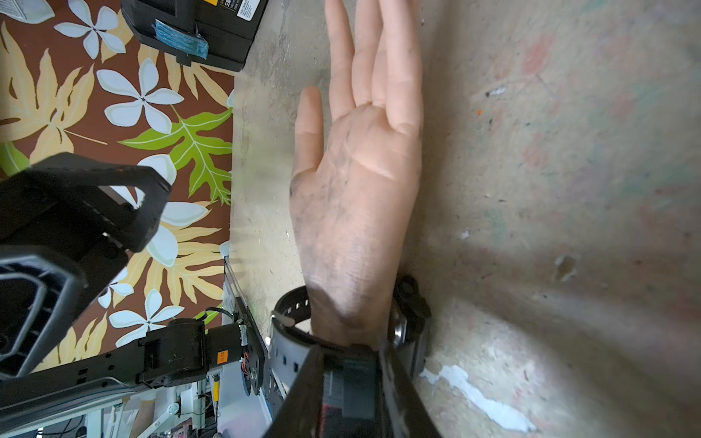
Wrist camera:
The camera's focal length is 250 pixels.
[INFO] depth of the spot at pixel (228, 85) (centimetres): 63.9
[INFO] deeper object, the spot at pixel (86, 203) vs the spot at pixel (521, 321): spot at pixel (86, 203)
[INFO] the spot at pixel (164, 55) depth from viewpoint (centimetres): 55.8
